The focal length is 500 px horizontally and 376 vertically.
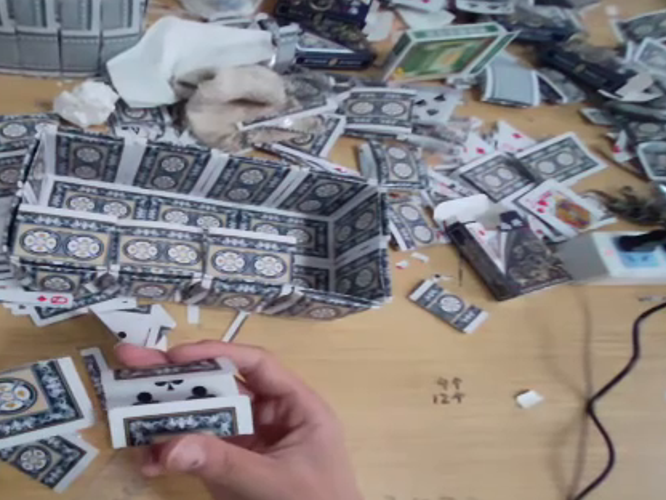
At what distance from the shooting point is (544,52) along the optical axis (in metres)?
0.683

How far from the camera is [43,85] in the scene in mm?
407

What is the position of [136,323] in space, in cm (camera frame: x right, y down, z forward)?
(-12.9, 6.5, 32.3)

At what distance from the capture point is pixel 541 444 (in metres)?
0.419

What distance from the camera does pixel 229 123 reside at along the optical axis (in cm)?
43.7

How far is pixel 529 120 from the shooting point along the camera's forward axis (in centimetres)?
62.9

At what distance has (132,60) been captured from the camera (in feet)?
1.360

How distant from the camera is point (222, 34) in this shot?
0.452 metres

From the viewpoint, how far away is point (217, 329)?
0.348 m

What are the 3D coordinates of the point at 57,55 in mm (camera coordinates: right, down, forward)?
(-216, -212, 389)

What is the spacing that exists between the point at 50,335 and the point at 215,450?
0.183 m

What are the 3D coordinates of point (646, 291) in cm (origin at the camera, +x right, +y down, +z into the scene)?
(25.2, 5.6, 56.1)

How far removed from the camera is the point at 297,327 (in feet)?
1.271
